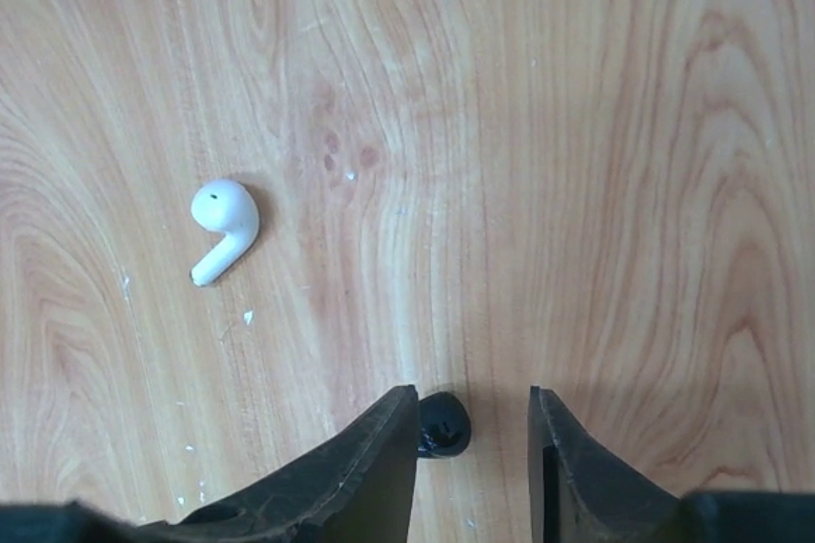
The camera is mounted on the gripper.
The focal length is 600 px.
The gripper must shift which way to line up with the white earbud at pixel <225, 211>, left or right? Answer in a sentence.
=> In the photo, the white earbud at pixel <225, 211> is found to the left of the gripper.
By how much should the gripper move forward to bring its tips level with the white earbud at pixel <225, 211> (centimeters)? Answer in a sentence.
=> Looking down the gripper's axis, the fingertips are behind the white earbud at pixel <225, 211> by 4.4 cm.
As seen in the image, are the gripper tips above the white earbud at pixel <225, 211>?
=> No.
